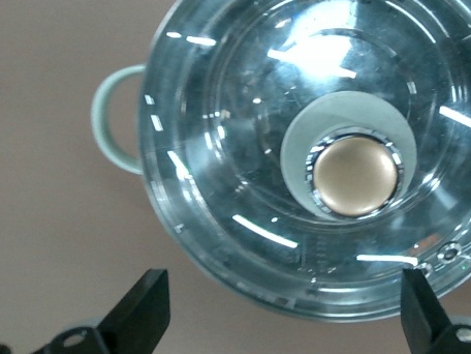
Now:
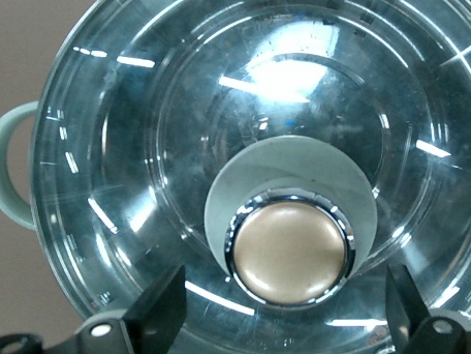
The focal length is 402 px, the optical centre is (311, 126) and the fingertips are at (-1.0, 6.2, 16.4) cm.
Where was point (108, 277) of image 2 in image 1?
[189, 211]
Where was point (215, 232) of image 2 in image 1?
[292, 166]
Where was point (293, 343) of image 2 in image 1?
[336, 269]
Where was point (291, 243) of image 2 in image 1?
[356, 168]
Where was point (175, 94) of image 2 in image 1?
[231, 67]
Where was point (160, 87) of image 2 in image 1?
[219, 61]
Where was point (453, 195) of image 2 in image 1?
out of view
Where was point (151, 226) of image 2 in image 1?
[216, 174]
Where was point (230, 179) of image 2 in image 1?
[303, 125]
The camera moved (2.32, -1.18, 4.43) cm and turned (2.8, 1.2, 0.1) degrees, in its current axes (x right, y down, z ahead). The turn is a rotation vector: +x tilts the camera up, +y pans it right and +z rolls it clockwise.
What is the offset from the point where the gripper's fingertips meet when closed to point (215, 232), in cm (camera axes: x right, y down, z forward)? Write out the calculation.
In image 1: (292, 166)
Lens distortion: small
With the camera's turn undone = (292, 166) rotated by (-2.8, -1.2, -0.1) degrees = (283, 186)
Shift in x = 283 - 215 = 68 px
Pixels from centre = 283 - 311 = -28 px
Depth = (focal length * move right - pixels from centre * move ahead) / shift = (402 * 2.32 - (-28) * 4.43) / 68 = (932.64 - (-124.04)) / 68 = 1056.68 / 68 = 15.5 cm
Right of the camera = (x - centre x) * depth / focal length = (215 - 311) * 15.5 / 402 = -3.7 cm
Down from the camera = (y - centre y) * depth / focal length = (232 - 126) * 15.5 / 402 = 4.1 cm
From the fingertips = (right, down, depth) - fingertips = (-3.7, 4.1, 15.5) - (-1.0, 6.2, 16.4) = (-2.7, -2.1, -0.9) cm
Between the fingers? no
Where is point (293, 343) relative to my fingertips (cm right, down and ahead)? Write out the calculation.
In image 1: (336, 269)
Lens distortion: small
With the camera's turn undone = (336, 269) rotated by (-2.8, -1.2, -0.1) degrees = (328, 291)
Shift in y = 291 - 343 = -52 px
Pixels from centre = 291 - 126 = 165 px
Depth = (focal length * move down - pixels from centre * move ahead) / shift = (402 * (-1.18) - 165 * 4.43) / (-52) = (-474.36 - 730.95) / (-52) = -1205.31 / (-52) = 23.2 cm
Right of the camera = (x - centre x) * depth / focal length = (293 - 311) * 23.2 / 402 = -1.0 cm
Down from the camera = (y - centre y) * depth / focal length = (343 - 126) * 23.2 / 402 = 12.5 cm
From the fingertips = (right, down, depth) - fingertips = (-1.0, 12.5, 23.2) - (-1.0, 6.2, 16.4) = (0.0, 6.3, 6.8) cm
Between the fingers? no
